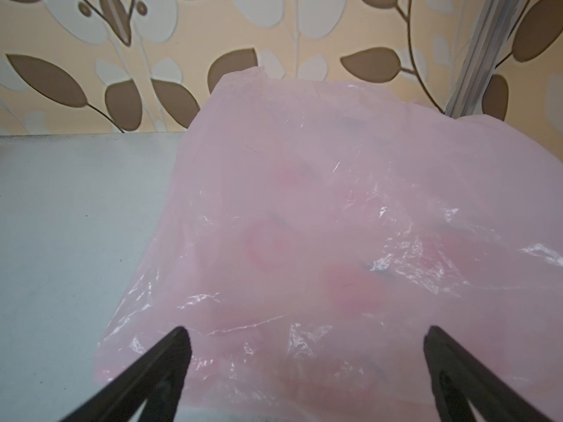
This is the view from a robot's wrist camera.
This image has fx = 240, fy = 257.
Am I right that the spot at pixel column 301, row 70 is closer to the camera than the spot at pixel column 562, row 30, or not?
Nope.
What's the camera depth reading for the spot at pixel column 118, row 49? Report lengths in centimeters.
42.7 cm.
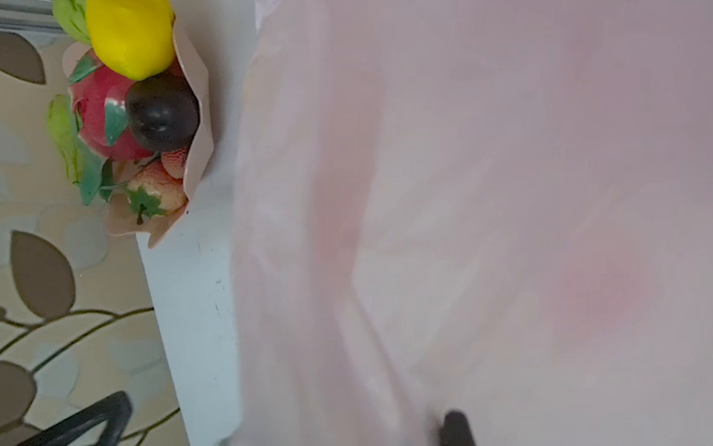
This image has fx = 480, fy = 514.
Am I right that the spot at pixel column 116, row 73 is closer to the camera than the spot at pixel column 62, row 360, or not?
Yep.
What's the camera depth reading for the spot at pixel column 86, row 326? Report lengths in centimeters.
70.2 cm.
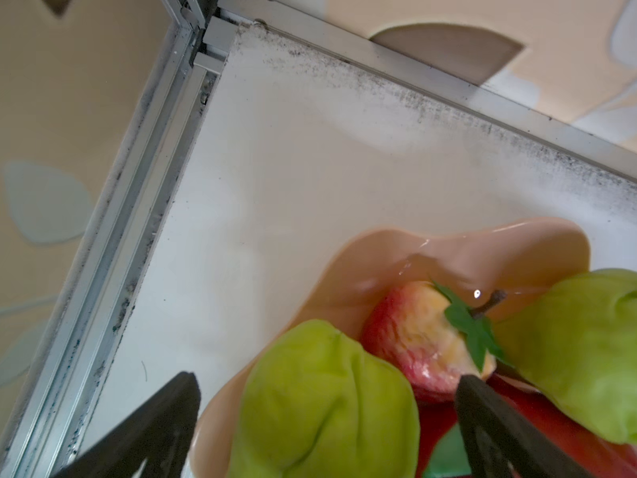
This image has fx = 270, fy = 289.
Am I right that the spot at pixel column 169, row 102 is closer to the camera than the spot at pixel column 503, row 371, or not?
Nope.
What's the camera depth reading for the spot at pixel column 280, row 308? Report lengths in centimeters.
17.7 cm.
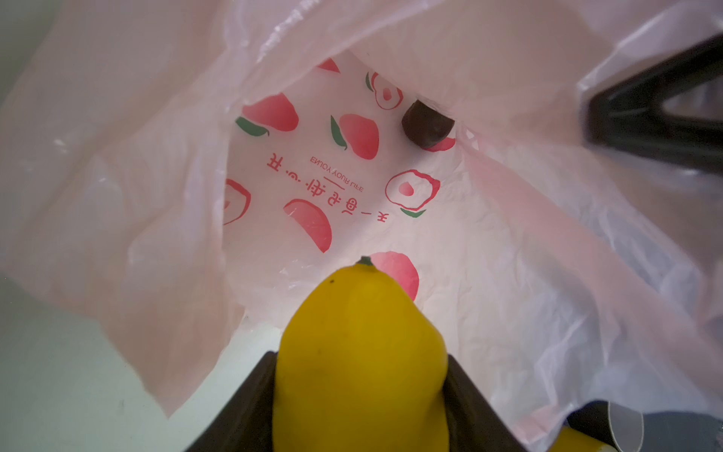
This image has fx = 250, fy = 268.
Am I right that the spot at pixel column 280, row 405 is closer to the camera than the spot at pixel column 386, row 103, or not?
Yep.
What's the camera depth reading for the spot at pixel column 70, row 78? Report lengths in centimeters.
20.8 cm.
